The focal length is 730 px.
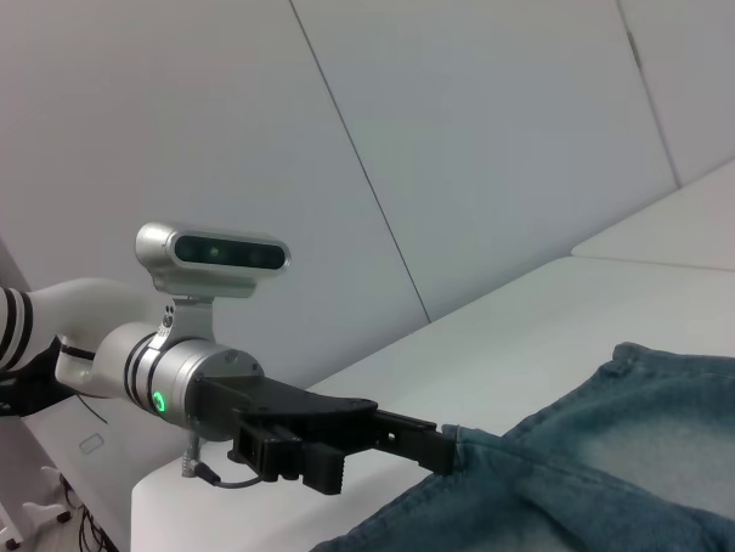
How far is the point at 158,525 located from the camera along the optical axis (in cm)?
67.7

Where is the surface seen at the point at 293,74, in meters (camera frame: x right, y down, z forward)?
(-0.085, -0.231, 0.849)

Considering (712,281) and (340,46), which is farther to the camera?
(340,46)

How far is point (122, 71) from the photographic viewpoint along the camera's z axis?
2.625ft

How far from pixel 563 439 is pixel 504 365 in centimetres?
18.3

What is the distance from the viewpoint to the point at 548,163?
931 mm

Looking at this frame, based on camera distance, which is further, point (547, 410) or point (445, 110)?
point (445, 110)

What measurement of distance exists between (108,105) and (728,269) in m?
0.645

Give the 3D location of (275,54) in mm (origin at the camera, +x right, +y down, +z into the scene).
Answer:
(-105, -252, 841)

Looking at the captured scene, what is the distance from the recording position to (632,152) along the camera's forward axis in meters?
0.955

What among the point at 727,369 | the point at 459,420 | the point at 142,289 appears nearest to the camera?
the point at 727,369

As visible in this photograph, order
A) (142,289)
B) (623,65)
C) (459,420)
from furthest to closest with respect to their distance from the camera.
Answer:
(623,65), (142,289), (459,420)

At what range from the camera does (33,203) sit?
78.9cm

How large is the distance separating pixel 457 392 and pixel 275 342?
0.922 ft

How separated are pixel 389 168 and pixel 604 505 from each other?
1.899ft

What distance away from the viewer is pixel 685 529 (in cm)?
33.3

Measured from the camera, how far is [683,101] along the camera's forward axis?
0.960m

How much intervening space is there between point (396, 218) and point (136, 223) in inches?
11.82

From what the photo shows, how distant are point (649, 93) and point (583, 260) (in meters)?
0.250

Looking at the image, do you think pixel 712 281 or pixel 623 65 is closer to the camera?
pixel 712 281

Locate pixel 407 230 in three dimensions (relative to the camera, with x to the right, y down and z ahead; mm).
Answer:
(49, -56, 902)

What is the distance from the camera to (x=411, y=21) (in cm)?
87.1

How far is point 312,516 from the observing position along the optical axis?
56.8cm
